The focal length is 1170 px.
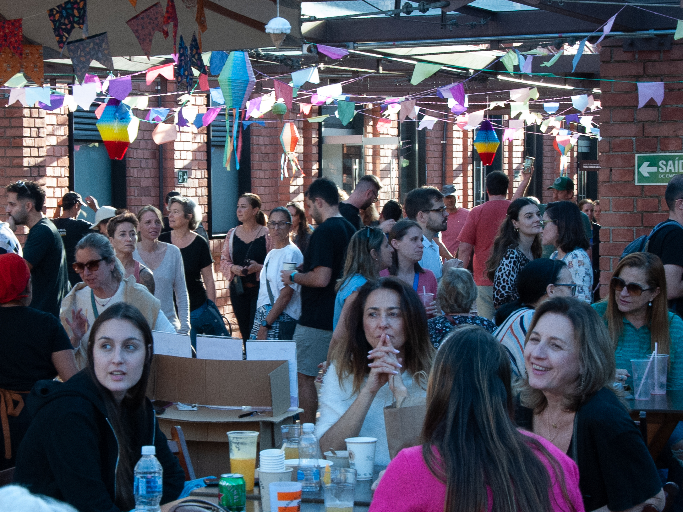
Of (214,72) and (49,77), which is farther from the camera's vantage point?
(49,77)

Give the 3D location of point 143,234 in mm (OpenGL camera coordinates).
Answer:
(-1421, 158, -8342)

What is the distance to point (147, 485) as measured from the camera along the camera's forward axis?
3627 mm

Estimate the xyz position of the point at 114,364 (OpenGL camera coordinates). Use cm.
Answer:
(-79, -38, -402)

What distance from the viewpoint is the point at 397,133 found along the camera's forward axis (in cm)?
2064

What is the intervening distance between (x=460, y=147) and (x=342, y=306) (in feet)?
57.5

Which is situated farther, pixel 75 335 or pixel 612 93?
pixel 612 93

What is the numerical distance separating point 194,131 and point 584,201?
5970 millimetres

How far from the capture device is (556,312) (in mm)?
4060

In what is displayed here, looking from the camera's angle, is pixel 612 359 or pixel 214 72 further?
pixel 214 72

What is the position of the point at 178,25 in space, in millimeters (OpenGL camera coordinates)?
(-724, 1024, -5187)

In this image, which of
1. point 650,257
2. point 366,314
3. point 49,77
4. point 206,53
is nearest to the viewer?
point 366,314

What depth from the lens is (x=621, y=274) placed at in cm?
588

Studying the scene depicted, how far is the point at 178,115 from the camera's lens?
13407 millimetres

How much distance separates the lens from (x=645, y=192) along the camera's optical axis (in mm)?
8313

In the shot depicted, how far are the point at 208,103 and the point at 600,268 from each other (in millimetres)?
6268

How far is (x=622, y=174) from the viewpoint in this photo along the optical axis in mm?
8354

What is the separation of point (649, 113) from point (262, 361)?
153 inches

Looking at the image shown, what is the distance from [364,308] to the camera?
474 cm

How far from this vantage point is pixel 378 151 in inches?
784

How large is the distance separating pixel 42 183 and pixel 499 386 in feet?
30.6

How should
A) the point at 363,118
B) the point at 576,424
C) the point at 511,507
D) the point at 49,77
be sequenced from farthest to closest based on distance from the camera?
the point at 363,118
the point at 49,77
the point at 576,424
the point at 511,507

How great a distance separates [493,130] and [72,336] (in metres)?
10.7
